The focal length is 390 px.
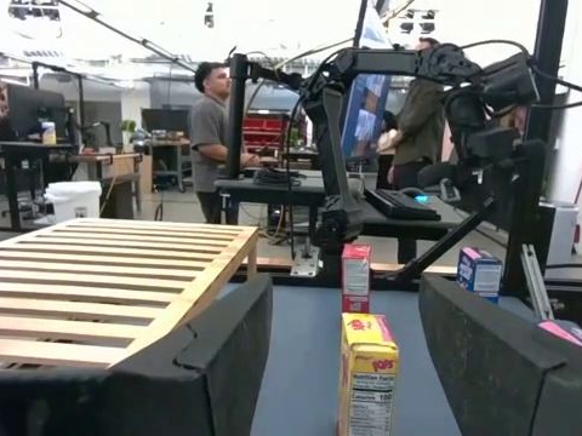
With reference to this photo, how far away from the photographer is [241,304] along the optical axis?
84 millimetres

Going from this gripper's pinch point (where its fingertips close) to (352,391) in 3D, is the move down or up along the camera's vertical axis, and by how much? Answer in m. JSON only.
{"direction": "down", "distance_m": 0.123}

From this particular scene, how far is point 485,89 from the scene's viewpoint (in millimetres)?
569

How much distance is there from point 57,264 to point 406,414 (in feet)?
1.25

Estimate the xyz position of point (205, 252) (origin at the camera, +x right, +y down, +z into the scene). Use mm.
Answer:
(-89, 36, 418)

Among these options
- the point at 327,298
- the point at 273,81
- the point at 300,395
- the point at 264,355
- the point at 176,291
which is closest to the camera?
the point at 264,355

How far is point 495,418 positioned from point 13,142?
15.036 feet

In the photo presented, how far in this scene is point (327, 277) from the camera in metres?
0.78

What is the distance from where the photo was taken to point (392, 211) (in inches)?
46.36

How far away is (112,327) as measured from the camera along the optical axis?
0.25 meters

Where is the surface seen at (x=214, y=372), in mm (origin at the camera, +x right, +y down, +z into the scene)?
(-12, 24, 62)

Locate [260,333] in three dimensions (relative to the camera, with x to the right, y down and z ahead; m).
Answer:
(-0.007, 0.026, 0.088)

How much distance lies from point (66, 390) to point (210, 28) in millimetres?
5925

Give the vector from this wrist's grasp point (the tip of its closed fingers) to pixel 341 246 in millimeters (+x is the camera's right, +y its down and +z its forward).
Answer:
(85, 36, 666)

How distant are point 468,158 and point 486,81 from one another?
0.12 meters

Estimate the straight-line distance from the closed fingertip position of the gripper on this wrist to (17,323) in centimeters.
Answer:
23.4

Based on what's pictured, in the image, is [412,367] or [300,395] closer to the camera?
[300,395]

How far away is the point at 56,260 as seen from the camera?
1.233 feet

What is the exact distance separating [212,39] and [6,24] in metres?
2.60

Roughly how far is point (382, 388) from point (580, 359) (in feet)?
0.93

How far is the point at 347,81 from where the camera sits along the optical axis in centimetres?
75.3

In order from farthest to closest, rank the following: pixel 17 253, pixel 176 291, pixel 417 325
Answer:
pixel 417 325 > pixel 17 253 > pixel 176 291

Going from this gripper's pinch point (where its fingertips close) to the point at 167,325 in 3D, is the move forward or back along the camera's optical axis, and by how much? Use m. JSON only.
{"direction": "forward", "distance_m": 0.143}

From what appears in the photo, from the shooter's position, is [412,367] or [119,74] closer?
[412,367]

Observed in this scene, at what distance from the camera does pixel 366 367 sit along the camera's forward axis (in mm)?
314

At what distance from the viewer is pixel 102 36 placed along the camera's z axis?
532.5 cm

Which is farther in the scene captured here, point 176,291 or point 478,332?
point 176,291
